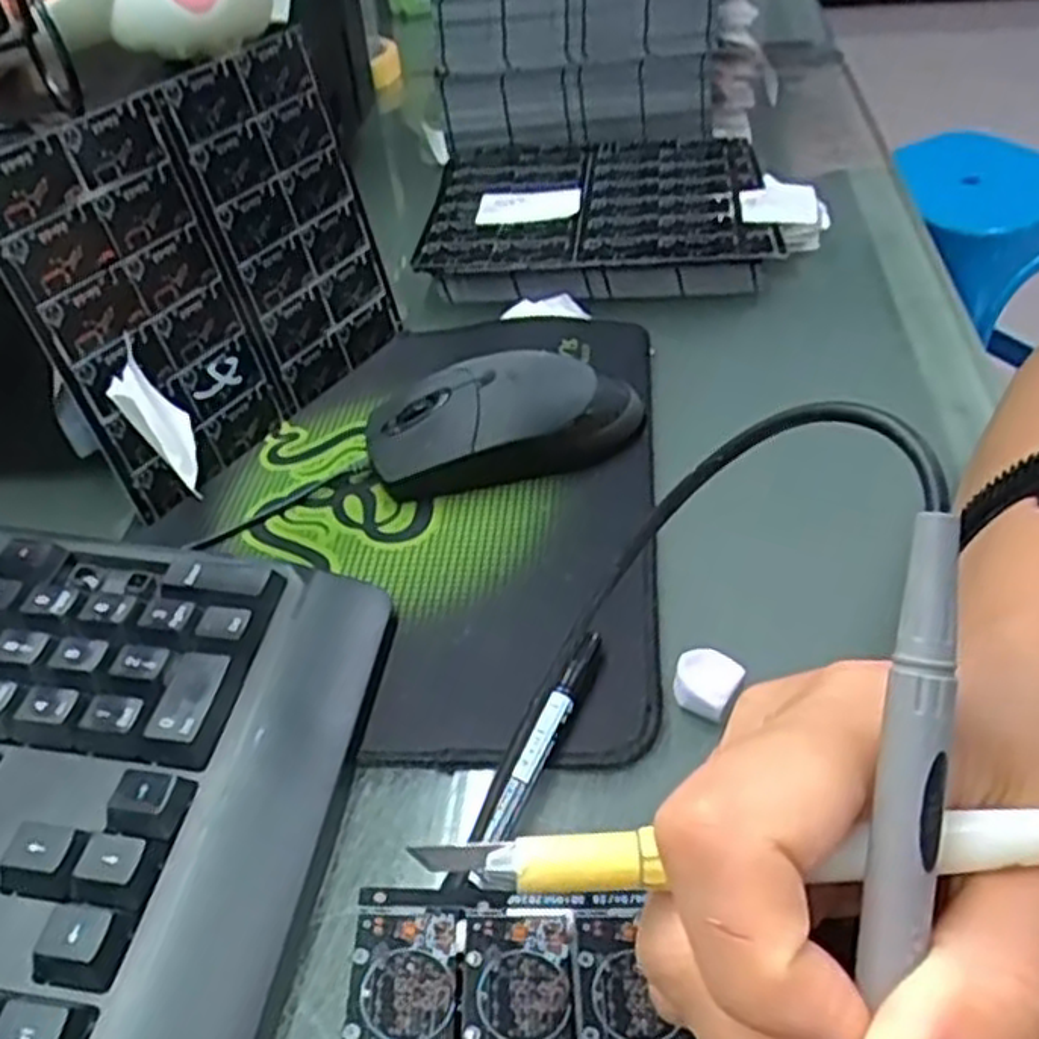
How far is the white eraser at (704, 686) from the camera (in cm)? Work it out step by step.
Edge pixels: (677, 660), (740, 689)
Physical size ~ 2.2 cm
Apparent size = sqrt((740 - 677)**2 + (689 - 660)**2) = 69 px
Focal length ~ 950 px
Depth = focal length * physical size / apparent size = 950 * 2.2 / 69 = 30.3 cm
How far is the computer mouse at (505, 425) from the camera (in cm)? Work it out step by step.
Edge pixels: (366, 448), (640, 397)
Physical size ~ 11.5 cm
Apparent size = sqrt((640 - 366)**2 + (448 - 397)**2) = 279 px
Depth = focal length * physical size / apparent size = 950 * 11.5 / 279 = 39.2 cm
